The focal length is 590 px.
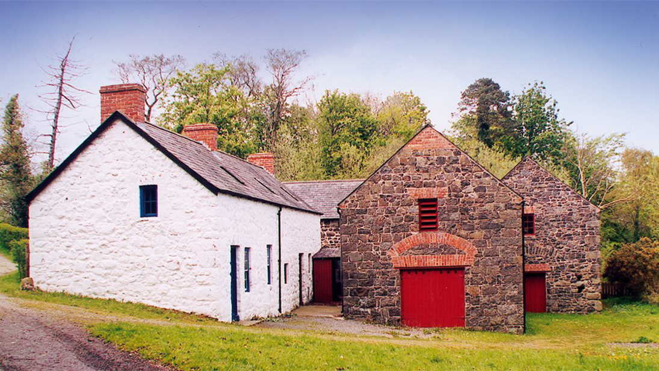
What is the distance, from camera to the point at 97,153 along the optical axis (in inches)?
719

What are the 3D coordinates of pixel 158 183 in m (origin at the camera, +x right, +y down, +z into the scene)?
(-5.13, -0.06, 17.73)

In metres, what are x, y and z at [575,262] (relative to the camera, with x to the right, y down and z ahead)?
(12.22, 3.85, 29.42)

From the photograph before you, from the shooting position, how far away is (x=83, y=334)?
12656 mm

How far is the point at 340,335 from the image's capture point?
52.2 feet

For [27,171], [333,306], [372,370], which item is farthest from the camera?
[27,171]

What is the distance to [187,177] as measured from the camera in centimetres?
1750

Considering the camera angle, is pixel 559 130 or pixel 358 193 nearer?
pixel 358 193

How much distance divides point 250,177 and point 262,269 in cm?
483

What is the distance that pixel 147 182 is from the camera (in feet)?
58.4

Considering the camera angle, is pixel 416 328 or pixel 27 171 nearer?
pixel 416 328

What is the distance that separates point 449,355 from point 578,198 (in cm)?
1942

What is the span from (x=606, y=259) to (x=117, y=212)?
28.4 metres

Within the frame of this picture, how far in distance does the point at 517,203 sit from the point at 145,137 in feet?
40.6

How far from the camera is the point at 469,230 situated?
2030 cm

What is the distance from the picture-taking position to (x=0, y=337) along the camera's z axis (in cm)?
1201

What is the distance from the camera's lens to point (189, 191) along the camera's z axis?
17469mm

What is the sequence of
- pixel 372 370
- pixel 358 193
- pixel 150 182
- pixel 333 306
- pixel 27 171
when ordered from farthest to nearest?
pixel 27 171 → pixel 333 306 → pixel 358 193 → pixel 150 182 → pixel 372 370

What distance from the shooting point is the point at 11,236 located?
2766cm

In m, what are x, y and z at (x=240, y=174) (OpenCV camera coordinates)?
(-3.48, -0.41, 23.08)

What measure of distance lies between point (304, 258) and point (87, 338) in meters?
15.0

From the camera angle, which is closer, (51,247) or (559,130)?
(51,247)

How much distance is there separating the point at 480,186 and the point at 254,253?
8.10 metres
